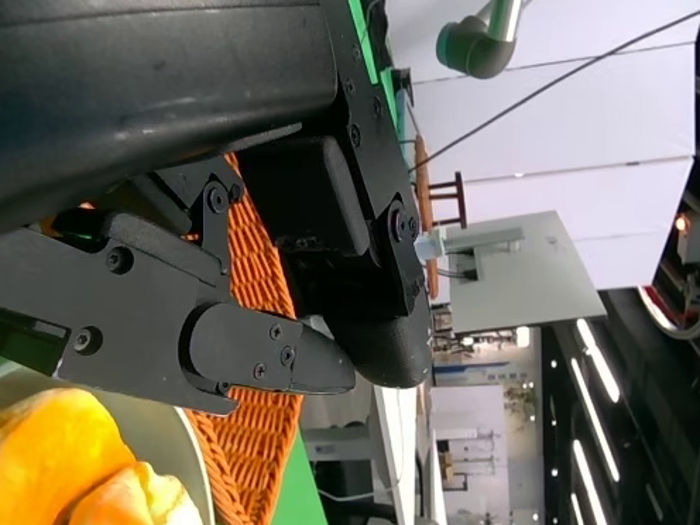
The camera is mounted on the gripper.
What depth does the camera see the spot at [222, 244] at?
Close to 0.139m.

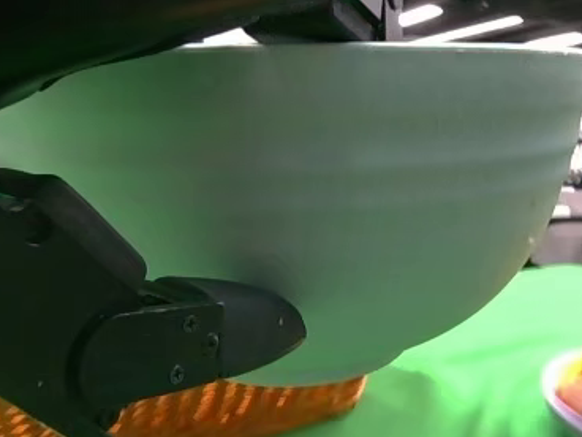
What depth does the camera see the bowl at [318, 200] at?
Close to 0.113m.

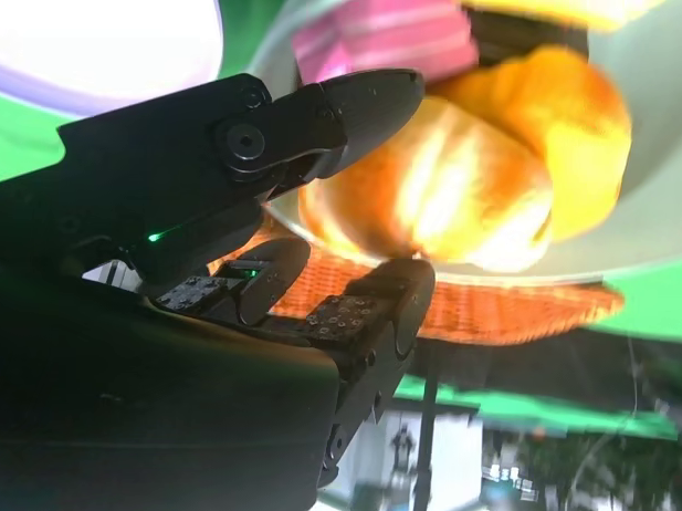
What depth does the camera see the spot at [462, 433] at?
Close to 1.727m.

